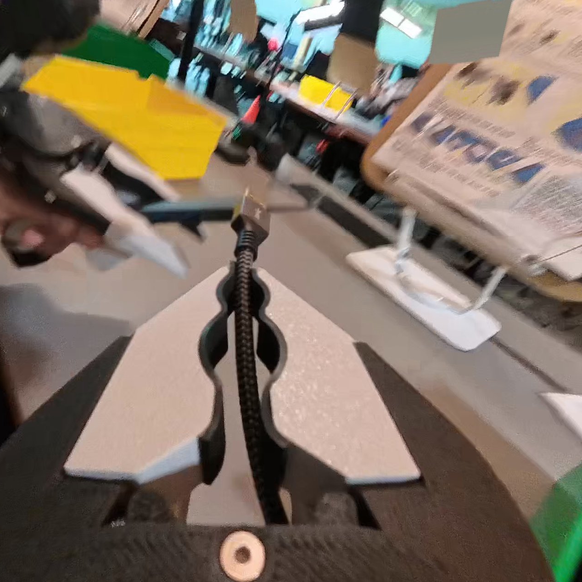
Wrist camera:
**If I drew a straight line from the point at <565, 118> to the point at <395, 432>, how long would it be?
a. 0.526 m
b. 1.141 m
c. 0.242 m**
a

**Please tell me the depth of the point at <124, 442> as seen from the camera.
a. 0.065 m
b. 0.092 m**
a

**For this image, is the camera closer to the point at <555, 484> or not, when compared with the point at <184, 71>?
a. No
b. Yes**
b

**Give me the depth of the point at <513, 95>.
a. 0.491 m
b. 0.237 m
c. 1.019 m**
a

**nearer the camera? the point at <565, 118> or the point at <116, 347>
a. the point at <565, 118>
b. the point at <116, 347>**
b

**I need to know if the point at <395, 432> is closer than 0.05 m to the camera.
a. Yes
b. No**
b

